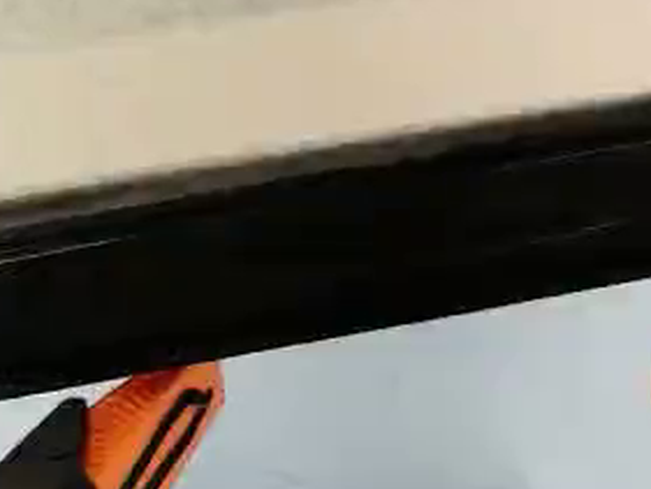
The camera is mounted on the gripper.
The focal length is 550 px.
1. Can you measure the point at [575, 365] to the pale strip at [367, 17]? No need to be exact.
About 36 inches.
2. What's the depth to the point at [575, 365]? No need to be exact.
About 35 inches.
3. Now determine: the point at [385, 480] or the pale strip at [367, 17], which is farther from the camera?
The point at [385, 480].
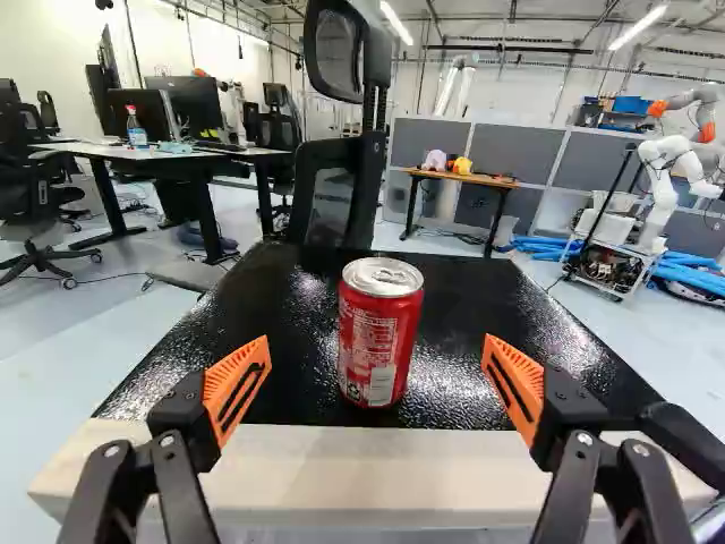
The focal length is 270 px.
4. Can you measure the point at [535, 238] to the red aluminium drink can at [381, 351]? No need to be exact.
About 128 inches.
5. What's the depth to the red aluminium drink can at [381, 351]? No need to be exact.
About 7 inches.
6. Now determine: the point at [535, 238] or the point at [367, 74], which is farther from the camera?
The point at [535, 238].
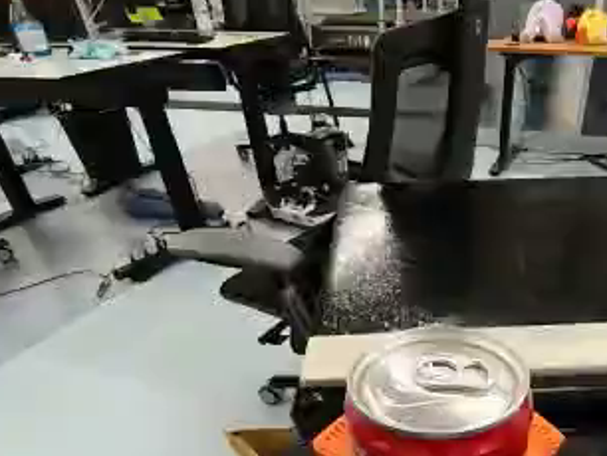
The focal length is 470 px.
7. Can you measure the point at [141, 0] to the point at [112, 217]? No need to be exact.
About 44 inches.
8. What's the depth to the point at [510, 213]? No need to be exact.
About 21 inches.
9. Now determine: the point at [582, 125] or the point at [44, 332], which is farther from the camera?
The point at [582, 125].
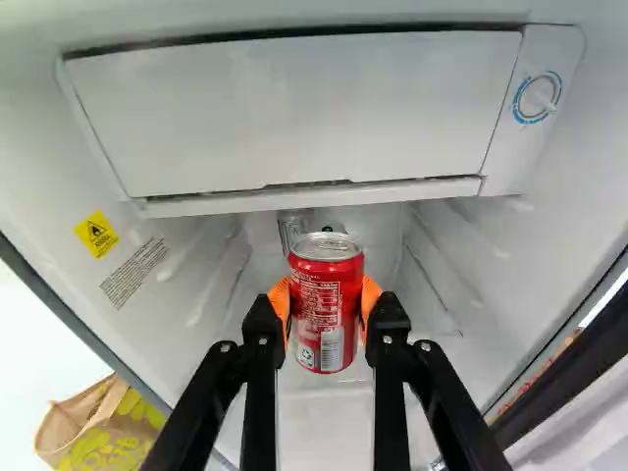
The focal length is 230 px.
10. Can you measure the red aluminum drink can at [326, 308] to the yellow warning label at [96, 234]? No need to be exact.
About 8 inches.
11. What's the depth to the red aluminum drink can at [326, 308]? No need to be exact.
About 7 inches.
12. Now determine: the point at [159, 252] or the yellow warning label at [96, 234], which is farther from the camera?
The point at [159, 252].
